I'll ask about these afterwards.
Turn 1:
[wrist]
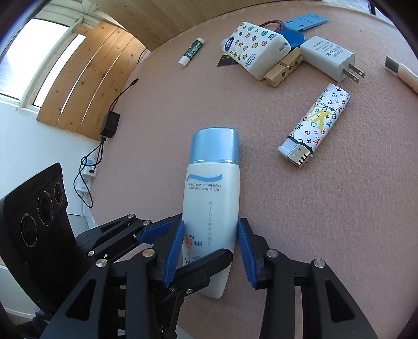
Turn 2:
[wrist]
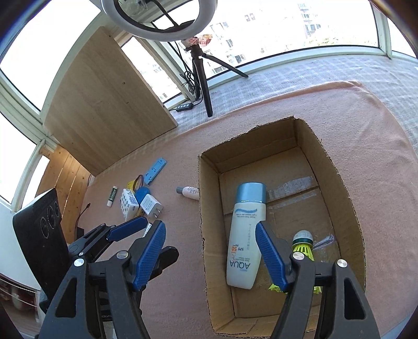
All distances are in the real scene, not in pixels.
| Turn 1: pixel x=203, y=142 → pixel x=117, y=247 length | 11 centimeters |
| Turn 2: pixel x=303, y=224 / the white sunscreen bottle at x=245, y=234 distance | 8 centimeters |
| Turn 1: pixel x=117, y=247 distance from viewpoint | 11 centimeters |
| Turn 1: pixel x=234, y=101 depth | 15 centimeters |
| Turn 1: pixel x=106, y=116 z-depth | 34 centimeters |
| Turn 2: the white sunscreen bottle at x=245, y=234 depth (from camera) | 19 centimeters |
